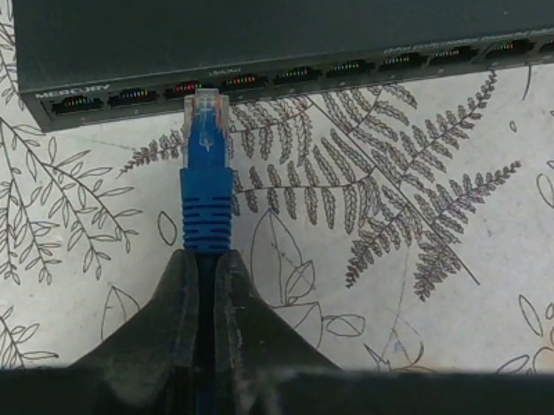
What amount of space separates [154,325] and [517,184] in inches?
4.72

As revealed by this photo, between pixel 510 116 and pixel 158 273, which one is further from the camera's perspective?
pixel 510 116

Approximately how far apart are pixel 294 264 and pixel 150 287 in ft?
0.125

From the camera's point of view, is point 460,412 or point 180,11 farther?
point 180,11

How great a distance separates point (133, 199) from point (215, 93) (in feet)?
0.130

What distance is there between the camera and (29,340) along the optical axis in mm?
145

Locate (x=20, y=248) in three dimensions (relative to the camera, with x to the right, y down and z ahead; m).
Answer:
(-0.067, 0.011, 0.151)

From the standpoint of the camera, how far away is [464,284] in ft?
0.540

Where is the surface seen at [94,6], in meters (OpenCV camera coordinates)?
(-0.046, -0.051, 0.145)

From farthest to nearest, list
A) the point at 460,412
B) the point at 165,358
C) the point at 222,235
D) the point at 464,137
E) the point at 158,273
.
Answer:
the point at 464,137
the point at 158,273
the point at 222,235
the point at 165,358
the point at 460,412

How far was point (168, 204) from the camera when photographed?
15.9 cm

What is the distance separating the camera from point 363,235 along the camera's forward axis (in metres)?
0.164

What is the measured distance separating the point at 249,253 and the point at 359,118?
5.0cm

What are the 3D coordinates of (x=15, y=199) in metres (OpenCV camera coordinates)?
(-0.070, -0.002, 0.153)

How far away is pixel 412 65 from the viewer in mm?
167

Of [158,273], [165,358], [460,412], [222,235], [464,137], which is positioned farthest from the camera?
[464,137]

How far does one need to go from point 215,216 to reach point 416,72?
0.250ft

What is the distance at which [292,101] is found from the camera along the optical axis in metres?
0.172

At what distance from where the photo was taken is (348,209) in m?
0.165

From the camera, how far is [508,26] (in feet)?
0.521

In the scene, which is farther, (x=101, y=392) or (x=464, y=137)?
(x=464, y=137)

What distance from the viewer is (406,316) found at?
0.160m

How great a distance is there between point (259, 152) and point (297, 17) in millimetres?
37
